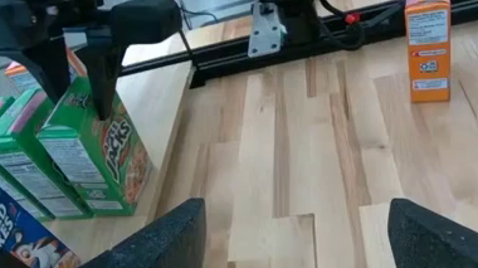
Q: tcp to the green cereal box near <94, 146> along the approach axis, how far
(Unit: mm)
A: 244 mm along the approach axis.
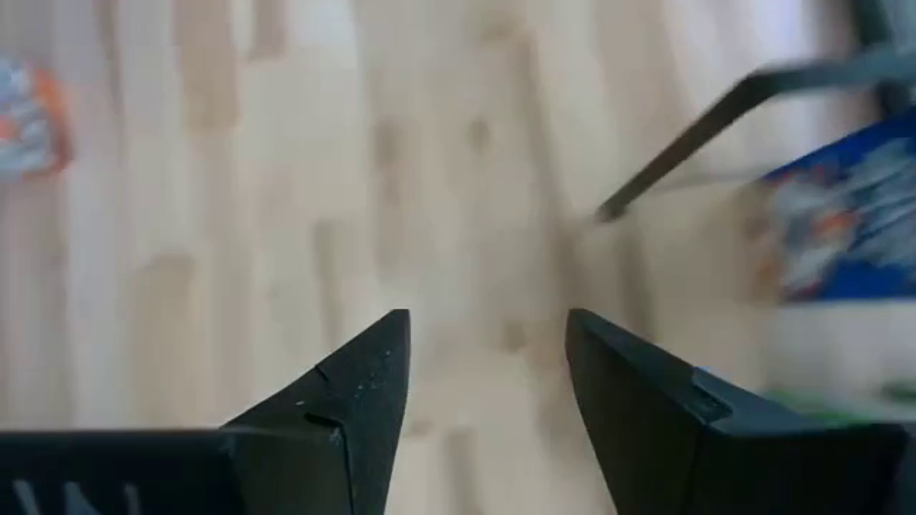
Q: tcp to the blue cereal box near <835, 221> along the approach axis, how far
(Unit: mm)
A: 103 mm along the approach axis.
